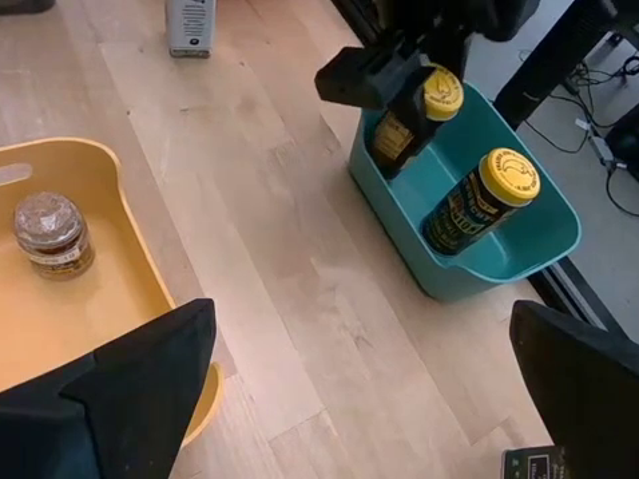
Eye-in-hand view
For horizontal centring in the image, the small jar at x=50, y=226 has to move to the right.
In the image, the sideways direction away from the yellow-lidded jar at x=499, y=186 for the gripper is left.
